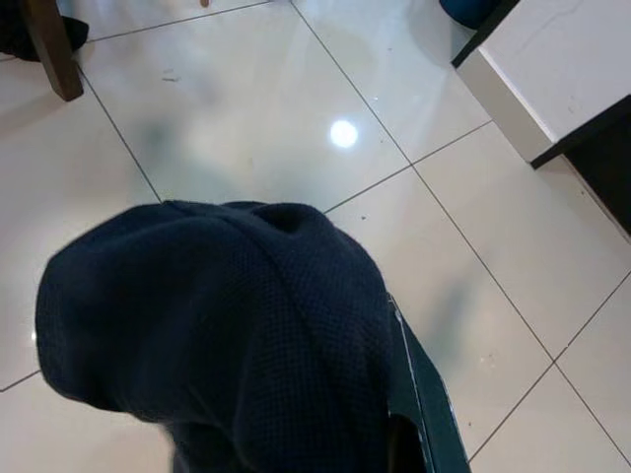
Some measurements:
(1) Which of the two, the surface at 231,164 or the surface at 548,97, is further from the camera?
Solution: surface at 548,97
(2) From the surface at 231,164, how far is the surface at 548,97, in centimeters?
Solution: 83.7
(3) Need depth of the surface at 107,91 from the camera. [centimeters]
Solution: 86.9
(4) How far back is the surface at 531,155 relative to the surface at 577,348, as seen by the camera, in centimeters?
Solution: 17.1
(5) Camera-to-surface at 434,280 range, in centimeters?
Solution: 93.6
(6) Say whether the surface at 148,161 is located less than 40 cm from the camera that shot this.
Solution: No
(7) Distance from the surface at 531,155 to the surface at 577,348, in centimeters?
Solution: 53.9
